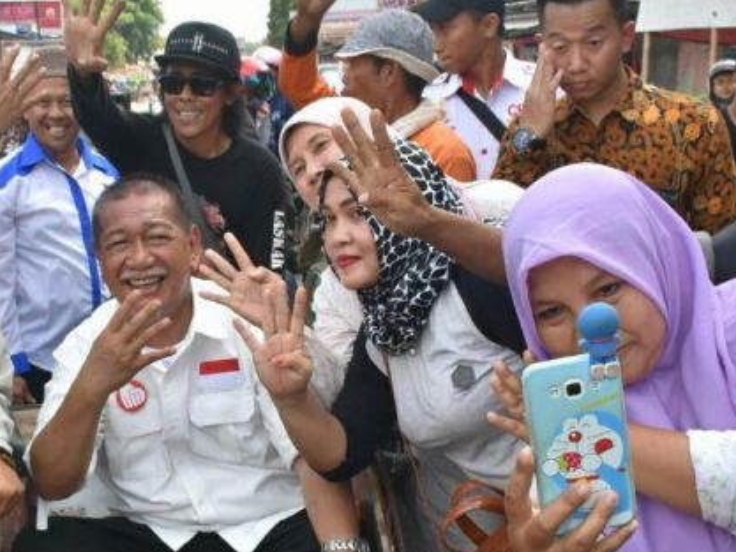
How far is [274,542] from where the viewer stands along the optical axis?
9.48 ft

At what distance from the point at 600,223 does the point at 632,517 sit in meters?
0.53

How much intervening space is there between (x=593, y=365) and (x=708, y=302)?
0.56 meters

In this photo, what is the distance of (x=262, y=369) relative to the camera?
94.8 inches

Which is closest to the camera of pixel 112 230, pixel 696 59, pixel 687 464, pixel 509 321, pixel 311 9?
pixel 687 464

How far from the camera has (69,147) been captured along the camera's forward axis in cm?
445

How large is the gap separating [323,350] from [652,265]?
3.98 ft

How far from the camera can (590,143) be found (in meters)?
3.40

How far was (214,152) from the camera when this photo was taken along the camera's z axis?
4.28 meters

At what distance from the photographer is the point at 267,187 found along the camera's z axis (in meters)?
4.32

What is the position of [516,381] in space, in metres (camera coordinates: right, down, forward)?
(0.25, 0.18, 1.83)

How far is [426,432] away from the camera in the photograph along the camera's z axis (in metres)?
2.59

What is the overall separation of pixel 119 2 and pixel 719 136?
2058mm

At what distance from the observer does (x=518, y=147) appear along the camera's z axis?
11.0ft

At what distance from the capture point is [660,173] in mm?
3249

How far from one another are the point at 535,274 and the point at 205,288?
1.38 m

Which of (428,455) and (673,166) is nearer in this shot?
(428,455)

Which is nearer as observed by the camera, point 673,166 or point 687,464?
point 687,464

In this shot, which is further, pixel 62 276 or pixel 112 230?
pixel 62 276

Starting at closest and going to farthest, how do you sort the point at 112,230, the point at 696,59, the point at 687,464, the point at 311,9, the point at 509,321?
the point at 687,464 < the point at 509,321 < the point at 112,230 < the point at 311,9 < the point at 696,59

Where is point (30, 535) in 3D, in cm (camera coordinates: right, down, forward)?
(-89, 69, 288)

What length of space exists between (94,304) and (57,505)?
1.49 meters

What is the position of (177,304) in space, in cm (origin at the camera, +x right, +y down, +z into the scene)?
(-53, 8, 303)
